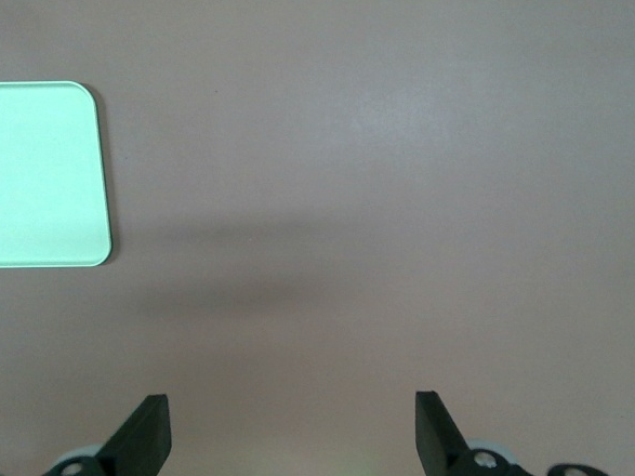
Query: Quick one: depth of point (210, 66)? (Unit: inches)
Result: 22.9 inches.
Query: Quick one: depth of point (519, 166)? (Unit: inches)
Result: 23.3 inches.
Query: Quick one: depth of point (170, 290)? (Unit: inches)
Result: 25.4 inches.
